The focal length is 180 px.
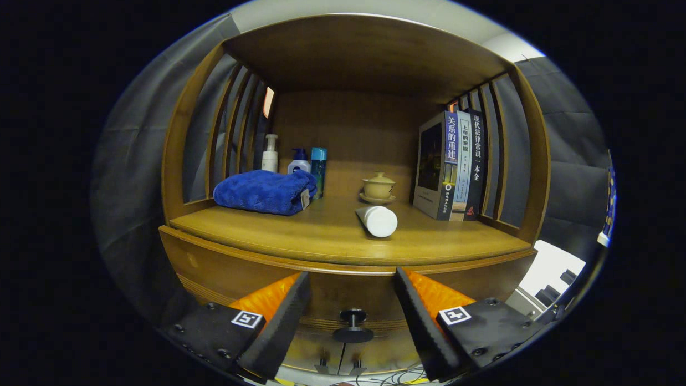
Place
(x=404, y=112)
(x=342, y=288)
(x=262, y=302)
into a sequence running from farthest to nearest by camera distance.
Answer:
(x=404, y=112), (x=342, y=288), (x=262, y=302)

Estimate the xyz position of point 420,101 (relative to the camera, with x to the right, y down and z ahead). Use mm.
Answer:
(240, -338, 468)

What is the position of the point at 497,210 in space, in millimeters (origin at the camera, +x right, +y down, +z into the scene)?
(289, 33, 247)

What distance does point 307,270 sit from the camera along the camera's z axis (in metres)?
0.131

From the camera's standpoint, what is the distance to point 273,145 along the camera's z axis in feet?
1.506

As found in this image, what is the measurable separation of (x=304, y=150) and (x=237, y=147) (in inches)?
6.77

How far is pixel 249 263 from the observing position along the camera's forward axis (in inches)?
5.29

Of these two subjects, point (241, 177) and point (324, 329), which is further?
point (241, 177)

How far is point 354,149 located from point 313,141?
0.122 meters

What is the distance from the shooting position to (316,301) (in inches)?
5.31

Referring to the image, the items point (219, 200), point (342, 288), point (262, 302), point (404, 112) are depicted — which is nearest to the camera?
point (262, 302)

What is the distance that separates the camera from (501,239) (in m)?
0.185

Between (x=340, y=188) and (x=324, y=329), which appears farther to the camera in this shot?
(x=340, y=188)

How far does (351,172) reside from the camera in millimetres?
507

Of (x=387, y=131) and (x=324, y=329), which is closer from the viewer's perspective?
(x=324, y=329)

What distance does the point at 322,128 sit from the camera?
1.630 ft

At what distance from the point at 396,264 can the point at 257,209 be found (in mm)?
225

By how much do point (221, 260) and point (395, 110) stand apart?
22.38 inches

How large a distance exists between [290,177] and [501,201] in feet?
1.376

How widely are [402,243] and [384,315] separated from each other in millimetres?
93

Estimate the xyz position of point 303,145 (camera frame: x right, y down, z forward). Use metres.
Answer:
(-0.116, -0.161, 0.504)

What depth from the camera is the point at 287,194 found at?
271 mm

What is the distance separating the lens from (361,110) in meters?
0.485
